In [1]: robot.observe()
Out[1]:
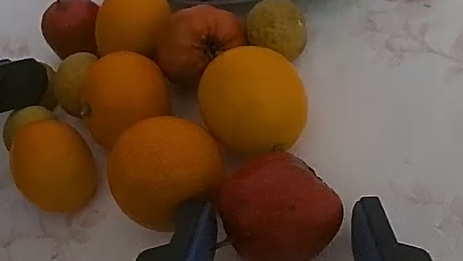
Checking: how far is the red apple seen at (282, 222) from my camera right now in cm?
approximately 10.5 cm

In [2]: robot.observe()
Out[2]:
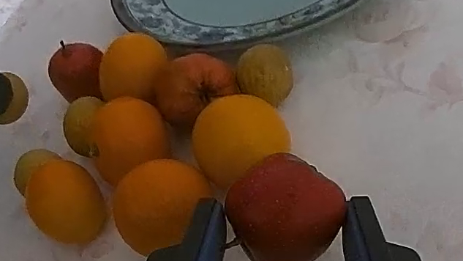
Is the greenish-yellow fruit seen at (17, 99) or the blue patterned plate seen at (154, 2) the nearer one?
the greenish-yellow fruit

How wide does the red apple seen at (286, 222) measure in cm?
approximately 2.9 cm

